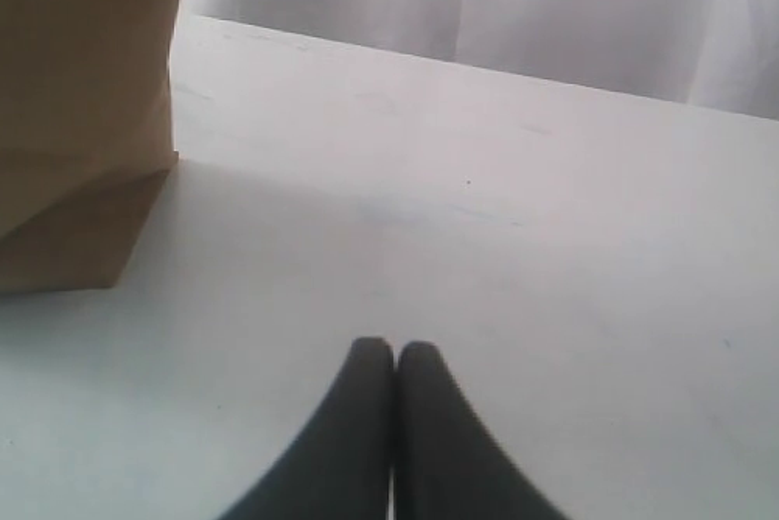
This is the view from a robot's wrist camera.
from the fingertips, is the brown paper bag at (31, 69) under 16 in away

yes

